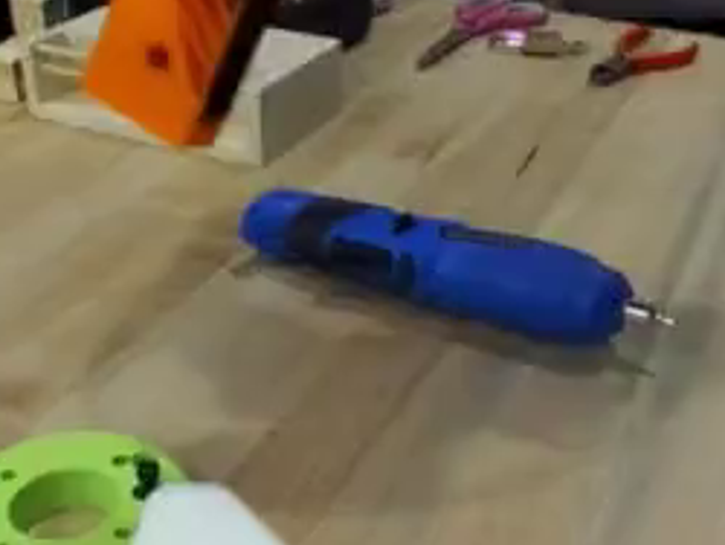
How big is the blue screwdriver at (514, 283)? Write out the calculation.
Physical span ≈ 22.4 cm
Opposite edges: (245, 216), (670, 322)
Span in pixels = sqrt((670 - 245)^2 + (322 - 216)^2) = 438 px
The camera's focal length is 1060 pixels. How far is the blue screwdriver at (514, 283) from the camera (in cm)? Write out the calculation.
Depth = focal length * physical span / span in pixels = 1060 * 22.4 / 438 = 54.2 cm
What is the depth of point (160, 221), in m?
0.603
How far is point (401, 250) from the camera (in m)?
0.518
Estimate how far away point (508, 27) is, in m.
0.932
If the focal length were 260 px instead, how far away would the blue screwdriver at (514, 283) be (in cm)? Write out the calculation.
Depth = focal length * physical span / span in pixels = 260 * 22.4 / 438 = 13.3 cm
